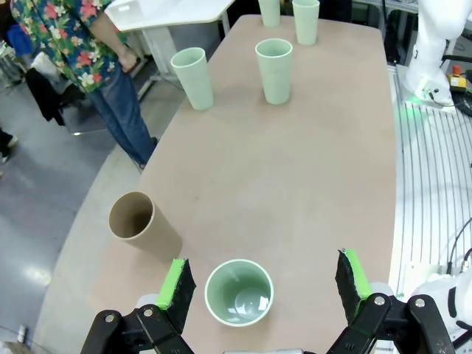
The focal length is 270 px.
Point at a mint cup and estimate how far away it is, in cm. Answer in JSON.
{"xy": [189, 63], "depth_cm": 64.8}
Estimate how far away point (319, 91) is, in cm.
70.6
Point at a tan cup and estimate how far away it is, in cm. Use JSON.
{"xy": [156, 239], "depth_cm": 42.7}
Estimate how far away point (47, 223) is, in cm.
174.0
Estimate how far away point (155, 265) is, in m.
0.519
